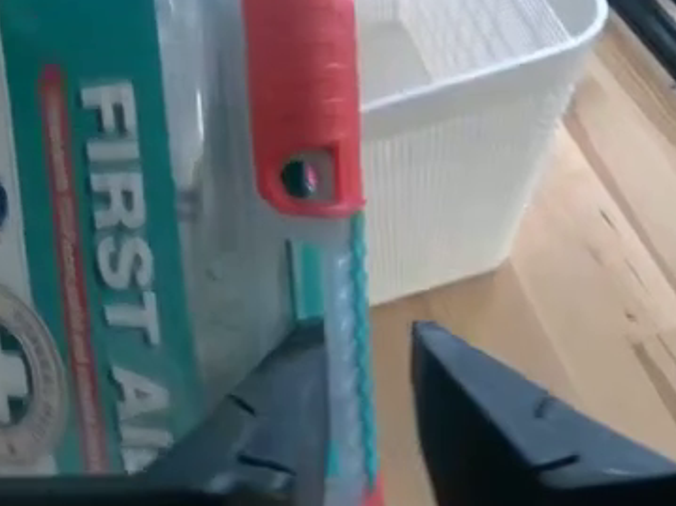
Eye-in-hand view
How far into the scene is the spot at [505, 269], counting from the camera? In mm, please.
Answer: 424 millimetres.
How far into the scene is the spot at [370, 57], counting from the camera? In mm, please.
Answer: 531 millimetres.
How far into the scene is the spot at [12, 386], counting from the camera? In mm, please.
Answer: 112 millimetres.
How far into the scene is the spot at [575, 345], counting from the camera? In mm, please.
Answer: 394 millimetres.
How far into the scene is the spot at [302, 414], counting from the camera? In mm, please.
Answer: 73 millimetres.
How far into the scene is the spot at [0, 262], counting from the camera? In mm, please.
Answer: 105 millimetres.
